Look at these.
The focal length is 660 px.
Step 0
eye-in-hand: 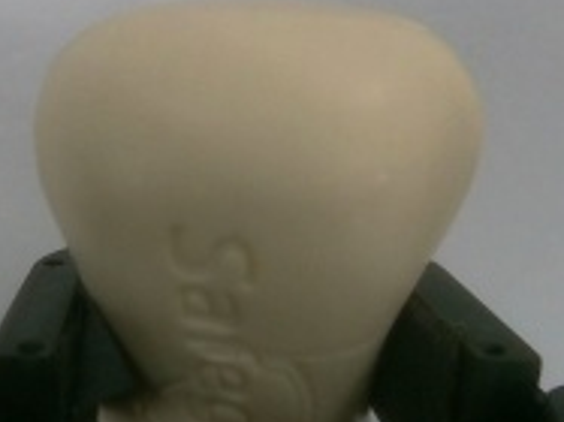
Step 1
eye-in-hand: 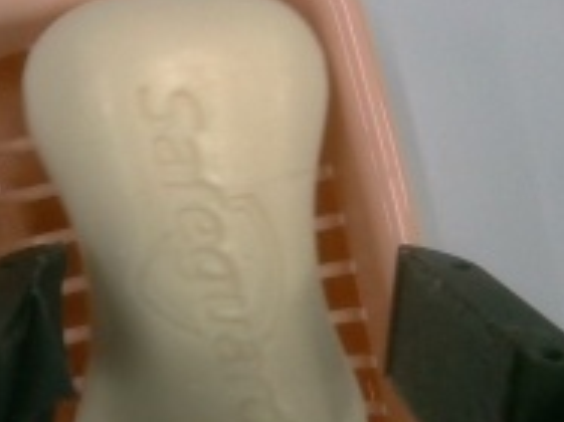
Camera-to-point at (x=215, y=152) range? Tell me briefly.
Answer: I'd estimate 106 millimeters.
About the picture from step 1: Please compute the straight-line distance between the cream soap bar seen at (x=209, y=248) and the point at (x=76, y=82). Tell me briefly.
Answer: About 34 millimeters, straight-line.
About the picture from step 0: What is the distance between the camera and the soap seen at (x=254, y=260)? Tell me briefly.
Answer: It's roughly 76 millimeters from the lens.
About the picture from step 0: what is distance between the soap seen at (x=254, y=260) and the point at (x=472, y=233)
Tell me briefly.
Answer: Roughly 88 millimeters in a straight line.
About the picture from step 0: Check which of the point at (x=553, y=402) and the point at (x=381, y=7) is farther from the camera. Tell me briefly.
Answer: The point at (x=381, y=7) is deeper.
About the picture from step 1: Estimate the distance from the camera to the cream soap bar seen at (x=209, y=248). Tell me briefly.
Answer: Its depth is about 106 millimeters.
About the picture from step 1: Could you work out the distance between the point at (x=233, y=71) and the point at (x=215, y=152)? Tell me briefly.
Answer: 14 millimeters or so.
